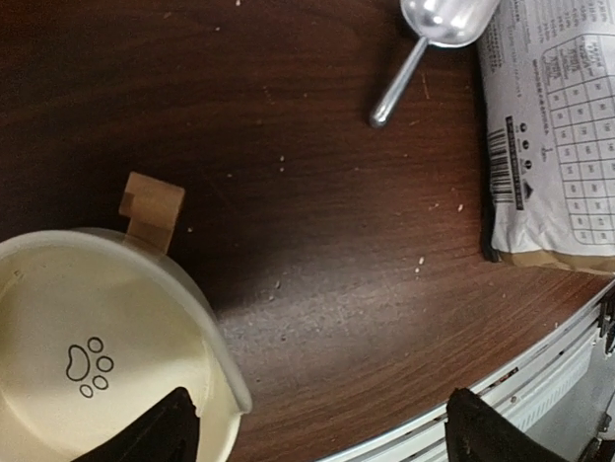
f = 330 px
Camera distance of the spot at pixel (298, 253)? The camera is separated from the spot at pixel (298, 253) by 17.6 cm.
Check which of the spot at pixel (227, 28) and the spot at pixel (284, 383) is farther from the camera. From the camera's viewpoint, the farther of the spot at pixel (227, 28) and the spot at pixel (284, 383) is the spot at pixel (284, 383).
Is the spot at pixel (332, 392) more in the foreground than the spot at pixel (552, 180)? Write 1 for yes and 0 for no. 0
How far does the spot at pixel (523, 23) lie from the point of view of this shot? In camera coordinates, the spot at pixel (523, 23) has a depth of 14.6 cm.
